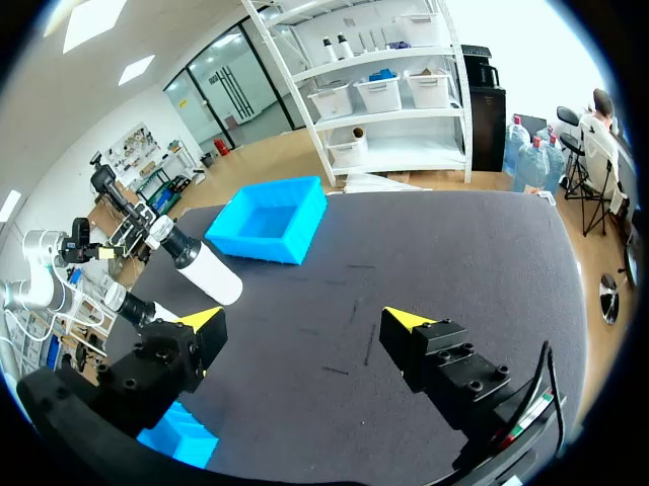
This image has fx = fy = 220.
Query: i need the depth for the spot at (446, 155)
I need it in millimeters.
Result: It's 1270 mm away.
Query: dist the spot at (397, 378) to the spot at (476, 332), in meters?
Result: Best guess: 0.116 m.
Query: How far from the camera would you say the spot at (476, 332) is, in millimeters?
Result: It's about 191 mm away.
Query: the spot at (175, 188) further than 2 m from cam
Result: yes
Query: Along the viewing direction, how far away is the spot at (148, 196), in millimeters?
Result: Depth: 3223 mm.
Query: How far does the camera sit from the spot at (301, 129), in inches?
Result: Around 134.0 in.
